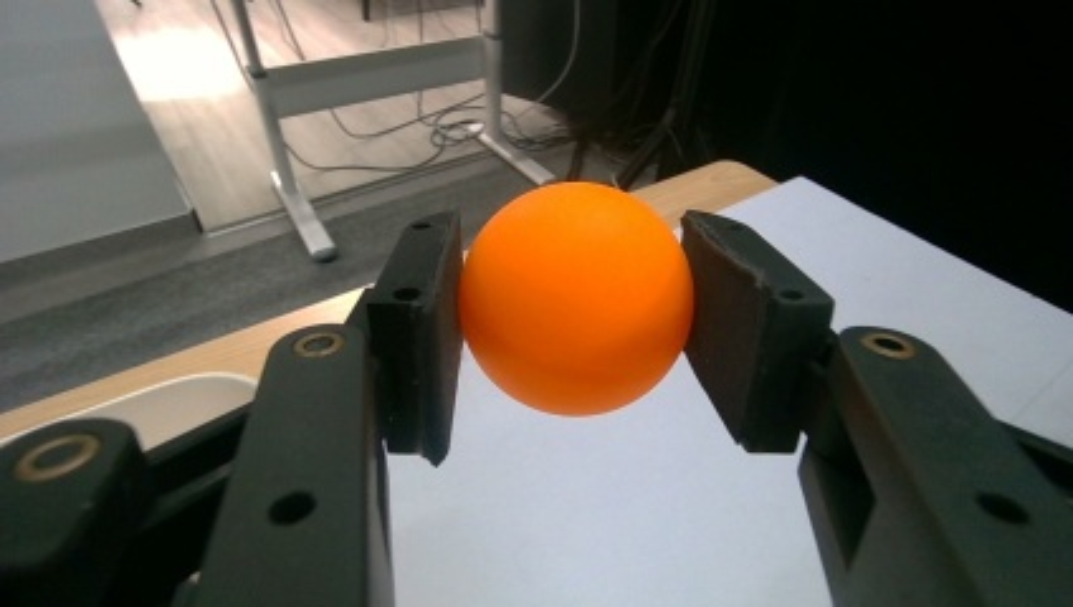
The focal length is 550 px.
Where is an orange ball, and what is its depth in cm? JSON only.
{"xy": [575, 289], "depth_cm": 9.8}
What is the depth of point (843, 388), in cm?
7.3
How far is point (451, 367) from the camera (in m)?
0.096
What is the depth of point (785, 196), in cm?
60.9
